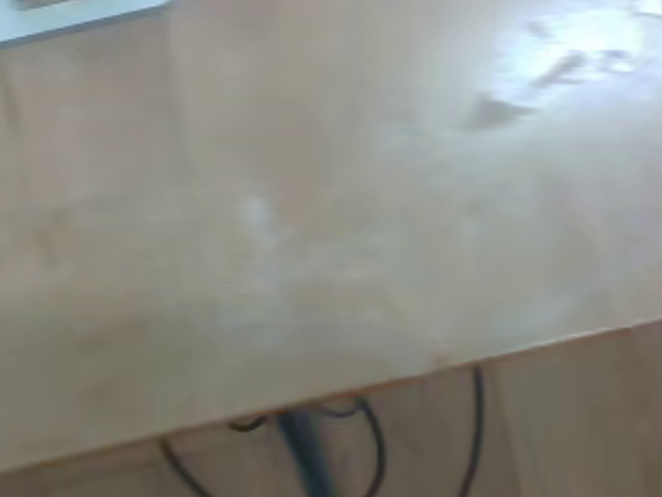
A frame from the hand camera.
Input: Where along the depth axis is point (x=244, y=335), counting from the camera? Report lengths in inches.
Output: around 14.5 in
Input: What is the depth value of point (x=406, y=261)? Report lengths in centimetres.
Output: around 36.6 cm
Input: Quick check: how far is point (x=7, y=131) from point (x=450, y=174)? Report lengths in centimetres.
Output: around 12.1 cm
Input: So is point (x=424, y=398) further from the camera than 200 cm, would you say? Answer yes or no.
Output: no
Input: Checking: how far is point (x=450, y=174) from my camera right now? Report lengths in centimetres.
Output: around 36.4 cm
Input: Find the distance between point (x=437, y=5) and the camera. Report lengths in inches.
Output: around 14.2 in
